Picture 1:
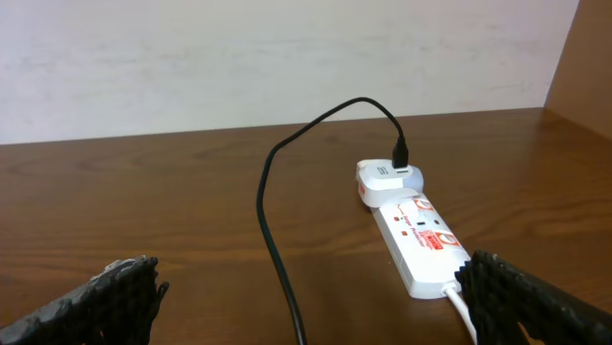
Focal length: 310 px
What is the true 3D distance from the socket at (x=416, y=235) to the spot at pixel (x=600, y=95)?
50.9 cm
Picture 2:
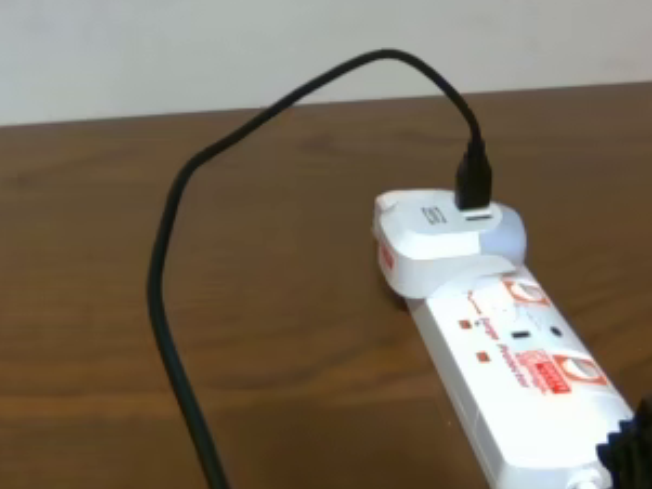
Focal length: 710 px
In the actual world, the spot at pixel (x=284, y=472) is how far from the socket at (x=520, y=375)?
10.8 cm
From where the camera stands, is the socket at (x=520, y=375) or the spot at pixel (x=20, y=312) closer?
the socket at (x=520, y=375)
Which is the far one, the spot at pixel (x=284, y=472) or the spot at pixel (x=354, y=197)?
the spot at pixel (x=354, y=197)
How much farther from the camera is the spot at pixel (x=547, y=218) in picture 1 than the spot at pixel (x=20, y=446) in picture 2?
5.8 cm
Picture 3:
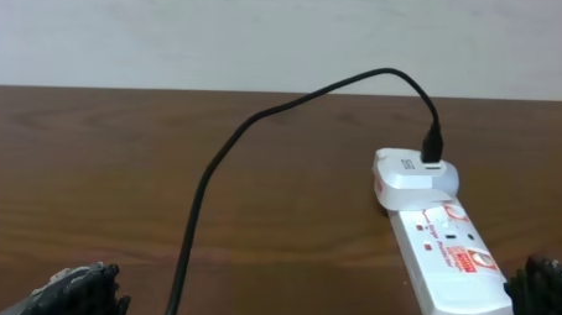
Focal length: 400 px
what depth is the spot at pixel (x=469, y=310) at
26.1 cm
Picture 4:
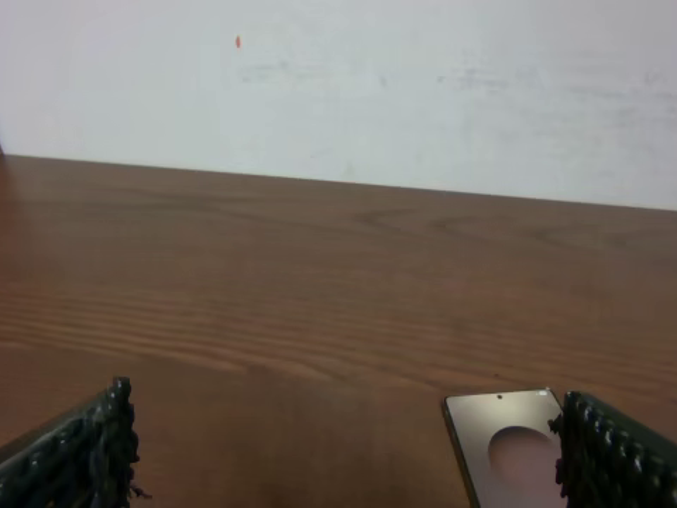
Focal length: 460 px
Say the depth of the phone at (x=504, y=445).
27.4 cm
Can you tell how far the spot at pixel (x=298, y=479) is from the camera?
26.1 cm
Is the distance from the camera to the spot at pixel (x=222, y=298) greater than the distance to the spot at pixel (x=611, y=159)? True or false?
false
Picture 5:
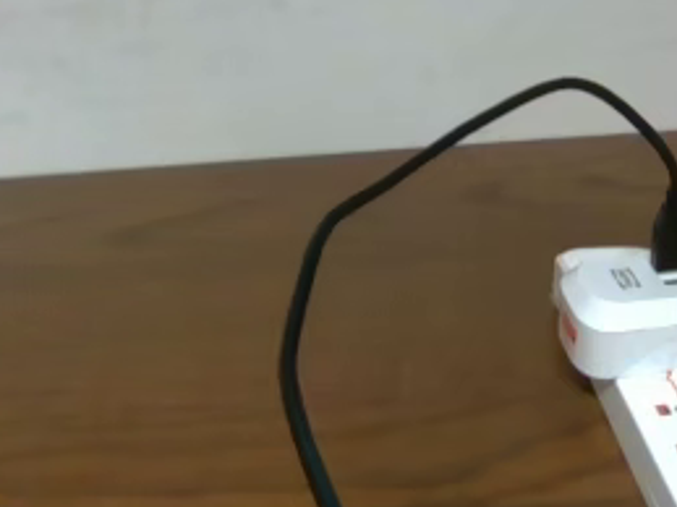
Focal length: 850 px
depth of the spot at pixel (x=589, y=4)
57.7 cm
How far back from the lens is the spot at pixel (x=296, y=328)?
42.5 cm
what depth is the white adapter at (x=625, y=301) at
33.7 cm
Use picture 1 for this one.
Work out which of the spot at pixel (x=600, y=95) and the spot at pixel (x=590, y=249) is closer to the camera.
the spot at pixel (x=590, y=249)
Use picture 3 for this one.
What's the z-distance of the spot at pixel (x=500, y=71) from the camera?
60.7 cm
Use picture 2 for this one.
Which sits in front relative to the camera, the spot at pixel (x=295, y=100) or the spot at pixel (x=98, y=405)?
the spot at pixel (x=98, y=405)
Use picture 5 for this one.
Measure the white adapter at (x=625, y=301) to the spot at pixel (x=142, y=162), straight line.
39.9 cm
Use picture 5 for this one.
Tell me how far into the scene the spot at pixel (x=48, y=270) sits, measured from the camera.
50.7 cm
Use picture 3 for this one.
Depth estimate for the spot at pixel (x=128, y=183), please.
43.7 cm
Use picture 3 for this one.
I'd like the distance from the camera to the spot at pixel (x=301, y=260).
33.7 cm
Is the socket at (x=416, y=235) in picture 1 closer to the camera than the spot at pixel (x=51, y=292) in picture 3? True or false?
false
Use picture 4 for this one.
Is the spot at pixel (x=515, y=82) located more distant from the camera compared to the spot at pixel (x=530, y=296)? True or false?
true
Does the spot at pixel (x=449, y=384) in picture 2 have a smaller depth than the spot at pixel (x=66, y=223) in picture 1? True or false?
true
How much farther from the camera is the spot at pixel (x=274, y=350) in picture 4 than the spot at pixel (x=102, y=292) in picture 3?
25.6 cm
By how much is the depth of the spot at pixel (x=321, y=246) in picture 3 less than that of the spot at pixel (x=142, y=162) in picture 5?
28.1 cm
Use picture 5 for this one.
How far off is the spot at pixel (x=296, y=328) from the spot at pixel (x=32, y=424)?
12.8 cm
